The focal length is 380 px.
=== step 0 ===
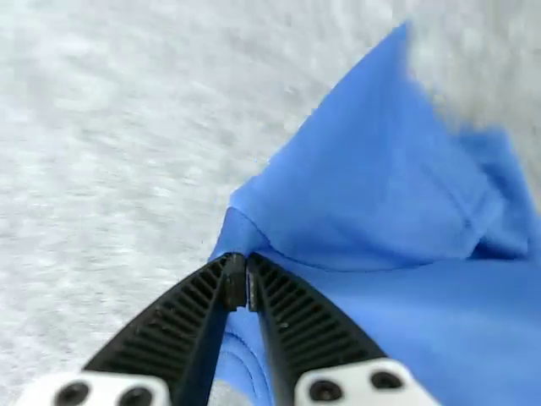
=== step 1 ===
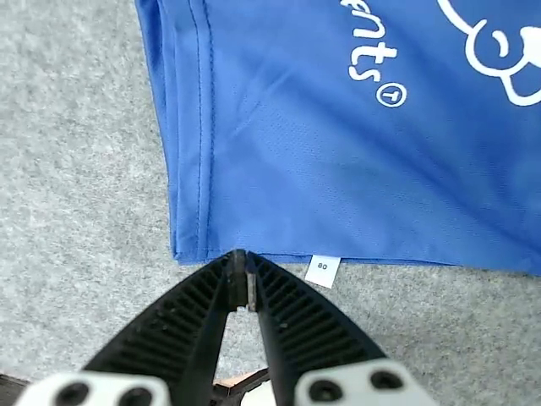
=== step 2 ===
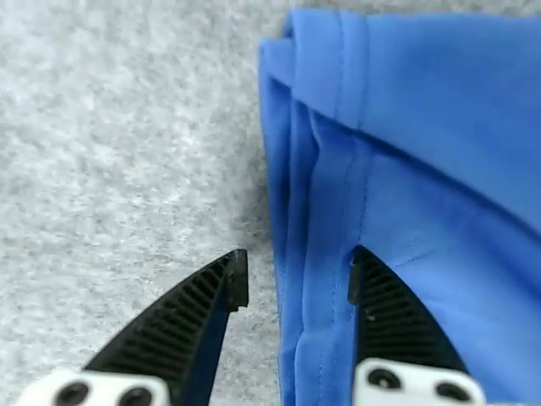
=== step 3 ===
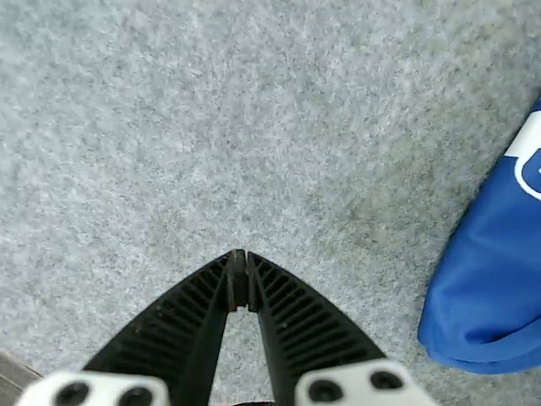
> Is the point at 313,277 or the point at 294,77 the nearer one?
the point at 294,77
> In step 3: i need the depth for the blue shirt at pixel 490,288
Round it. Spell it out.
nineteen centimetres
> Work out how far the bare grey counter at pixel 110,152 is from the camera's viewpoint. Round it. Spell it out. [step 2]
eleven centimetres
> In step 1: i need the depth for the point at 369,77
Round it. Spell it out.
eighteen centimetres
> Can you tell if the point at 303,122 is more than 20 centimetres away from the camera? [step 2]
nope
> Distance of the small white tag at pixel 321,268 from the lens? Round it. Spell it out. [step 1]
twenty-one centimetres
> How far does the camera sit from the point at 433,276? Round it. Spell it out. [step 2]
thirteen centimetres
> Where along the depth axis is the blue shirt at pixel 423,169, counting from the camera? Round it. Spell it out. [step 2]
eleven centimetres
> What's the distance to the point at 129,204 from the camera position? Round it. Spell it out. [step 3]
twenty centimetres
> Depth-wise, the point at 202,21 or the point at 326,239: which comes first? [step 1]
the point at 202,21
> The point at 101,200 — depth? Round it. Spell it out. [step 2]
twelve centimetres
